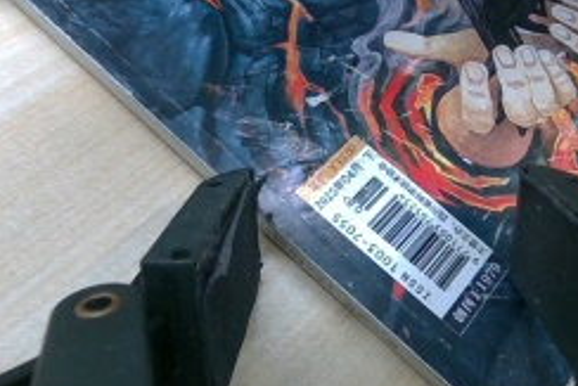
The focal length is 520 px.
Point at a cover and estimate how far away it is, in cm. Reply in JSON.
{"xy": [375, 41], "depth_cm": 13.5}
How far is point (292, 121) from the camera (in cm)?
11.3
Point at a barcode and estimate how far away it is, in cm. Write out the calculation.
Pixel: (399, 226)
Edges: (382, 210), (456, 274)
Size in pixels = √((456 − 382)² + (274 − 210)²) = 98 px
Physical size ≈ 1.9 cm
Depth = focal length × physical size / size in pixels = 520 × 1.9 / 98 = 10.1 cm
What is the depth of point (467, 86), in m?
0.13
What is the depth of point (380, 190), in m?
0.11
